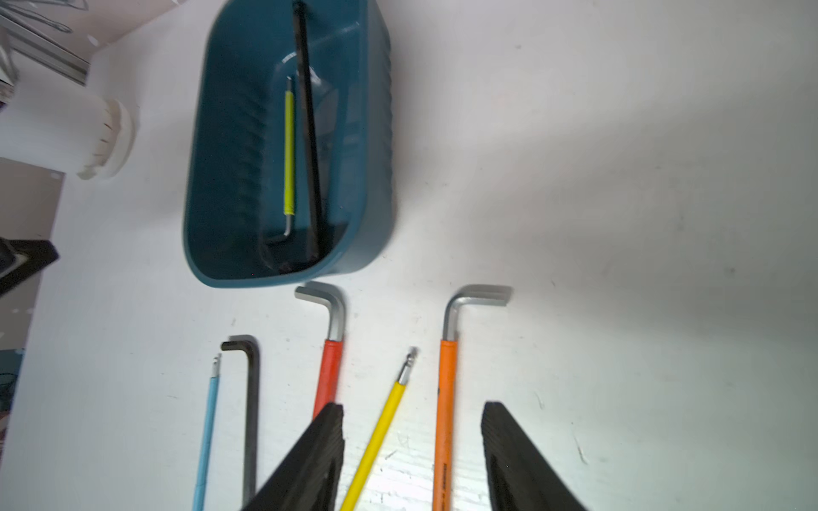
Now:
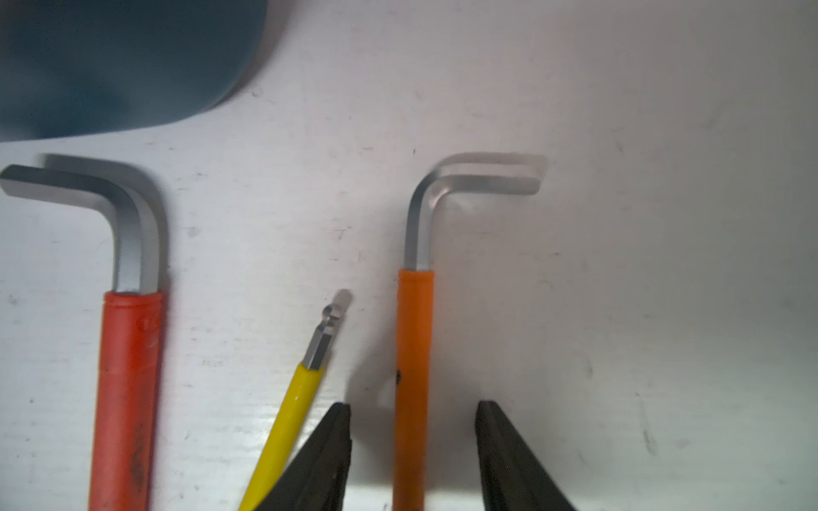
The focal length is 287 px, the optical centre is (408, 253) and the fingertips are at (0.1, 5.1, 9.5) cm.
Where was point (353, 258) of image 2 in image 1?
[421, 332]
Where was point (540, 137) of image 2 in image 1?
[509, 278]
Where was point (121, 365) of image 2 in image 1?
[327, 371]
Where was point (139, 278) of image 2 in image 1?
[337, 334]
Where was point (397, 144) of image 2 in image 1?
[443, 279]
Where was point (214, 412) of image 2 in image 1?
[358, 401]
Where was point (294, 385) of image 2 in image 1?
[392, 391]
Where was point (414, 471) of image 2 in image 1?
[446, 441]
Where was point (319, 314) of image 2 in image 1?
[405, 357]
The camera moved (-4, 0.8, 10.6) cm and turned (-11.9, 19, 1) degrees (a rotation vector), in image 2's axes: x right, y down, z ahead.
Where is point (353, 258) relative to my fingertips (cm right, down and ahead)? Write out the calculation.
Same point in image 1: (421, 332)
Lens distortion: small
Without the rotation = (421, 332) rotated by (11.9, -19, -1) degrees = (325, 272)
Shift in x = 325 - 353 = -28 px
Pixels from centre = 325 - 408 = -83 px
Depth = (focal length × move right - pixels from centre × move ahead) / shift = (287 × (-4) - (-83) × 10.6) / (-28) = (-1148 - (-879.8)) / (-28) = -268.2 / (-28) = 9.6 cm
Right of the camera = (x - centre x) × depth / focal length = (353 - 408) × 9.6 / 287 = -1.8 cm
Down from the camera = (y - centre y) × depth / focal length = (258 - 253) × 9.6 / 287 = 0.2 cm
Offset = (right, down, depth) - fingertips = (-1.8, 0.2, 9.6) - (0.1, 5.1, 9.5) = (-1.9, -4.9, 0.1) cm
Between the fingers? no
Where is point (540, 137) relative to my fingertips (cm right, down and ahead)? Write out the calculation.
Same point in image 1: (509, 278)
Lens distortion: small
Without the rotation = (509, 278) rotated by (11.9, -19, -1) degrees = (410, 217)
Shift in x = 410 - 540 = -130 px
Pixels from centre = 410 - 408 = 2 px
Depth = (focal length × move right - pixels from centre × move ahead) / shift = (287 × (-4) - 2 × 10.6) / (-130) = (-1148 - 21.2) / (-130) = -1169.2 / (-130) = 9.0 cm
Right of the camera ≈ 4.1 cm
Down from the camera ≈ -3.4 cm
Offset = (right, down, depth) - fingertips = (4.1, -3.4, 9.0) - (0.1, 5.1, 9.5) = (4.0, -8.5, -0.5) cm
Between the fingers? no
